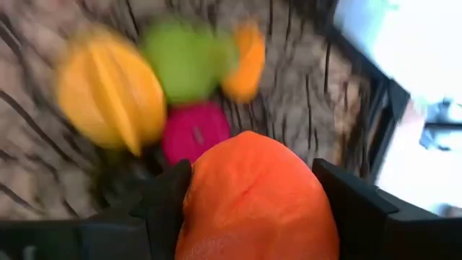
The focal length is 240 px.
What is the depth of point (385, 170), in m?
0.399
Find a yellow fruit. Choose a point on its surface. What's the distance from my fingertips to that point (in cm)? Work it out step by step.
Where the fingertips would meet: at (253, 169), depth ≈ 10.9 cm
Yellow fruit: at (111, 100), depth ≈ 17.0 cm
Ahead = object depth − fingertip depth = 17.0 − 10.9 = 6.1 cm
Right of the fingertips ≈ -9.7 cm
Down from the fingertips ≈ -4.0 cm
Distance = √(ahead² + right² + down²) = √(6.1² + (-9.7)² + (-4.0)²) = 12.1 cm
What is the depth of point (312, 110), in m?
0.330
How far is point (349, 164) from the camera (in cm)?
36.6
